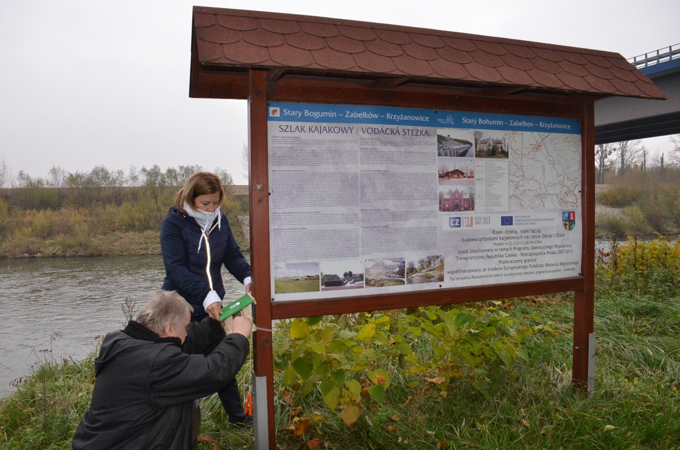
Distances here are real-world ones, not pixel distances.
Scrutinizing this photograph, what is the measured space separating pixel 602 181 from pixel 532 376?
133 feet

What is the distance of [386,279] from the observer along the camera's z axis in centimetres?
262

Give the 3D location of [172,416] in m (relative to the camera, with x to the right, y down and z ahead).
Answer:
(-0.76, 0.88, 1.96)

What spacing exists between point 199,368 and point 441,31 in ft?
8.01

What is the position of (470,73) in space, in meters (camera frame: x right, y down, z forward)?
(0.78, -0.91, 2.57)

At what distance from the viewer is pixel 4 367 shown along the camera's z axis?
623 cm

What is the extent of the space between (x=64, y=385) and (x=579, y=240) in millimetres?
4714

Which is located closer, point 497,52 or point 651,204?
point 497,52

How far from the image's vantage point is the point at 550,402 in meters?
2.99

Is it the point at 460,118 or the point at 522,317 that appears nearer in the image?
the point at 460,118

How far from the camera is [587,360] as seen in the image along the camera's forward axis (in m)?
3.27

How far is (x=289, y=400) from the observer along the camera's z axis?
3033mm

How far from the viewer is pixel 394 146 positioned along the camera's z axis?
2645 millimetres

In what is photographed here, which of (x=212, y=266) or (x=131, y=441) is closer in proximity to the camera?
(x=131, y=441)

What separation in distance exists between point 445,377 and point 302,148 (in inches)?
73.7

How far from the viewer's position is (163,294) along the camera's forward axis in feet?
6.88

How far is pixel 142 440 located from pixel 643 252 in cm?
747

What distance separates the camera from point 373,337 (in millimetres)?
3156

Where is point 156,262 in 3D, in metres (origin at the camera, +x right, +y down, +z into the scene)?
(-6.25, 1.27, 14.62)

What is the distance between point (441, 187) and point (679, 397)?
7.82 feet

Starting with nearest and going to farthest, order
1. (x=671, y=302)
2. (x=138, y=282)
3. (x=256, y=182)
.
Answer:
1. (x=256, y=182)
2. (x=671, y=302)
3. (x=138, y=282)

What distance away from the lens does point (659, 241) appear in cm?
718

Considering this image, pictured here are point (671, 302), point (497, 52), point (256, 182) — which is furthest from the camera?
point (671, 302)
